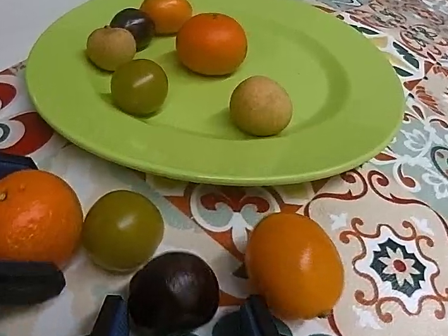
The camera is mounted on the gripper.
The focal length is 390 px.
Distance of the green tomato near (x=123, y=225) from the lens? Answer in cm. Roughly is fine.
Around 13 centimeters
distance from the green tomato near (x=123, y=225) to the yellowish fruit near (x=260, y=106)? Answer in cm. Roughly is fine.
Around 8 centimeters
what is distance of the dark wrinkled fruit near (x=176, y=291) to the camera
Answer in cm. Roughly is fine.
Around 11 centimeters
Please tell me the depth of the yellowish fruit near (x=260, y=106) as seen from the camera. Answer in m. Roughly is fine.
Around 0.17 meters
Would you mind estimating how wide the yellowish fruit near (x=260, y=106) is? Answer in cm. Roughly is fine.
Around 3 centimeters
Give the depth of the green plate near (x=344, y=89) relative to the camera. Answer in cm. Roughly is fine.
Around 20 centimeters
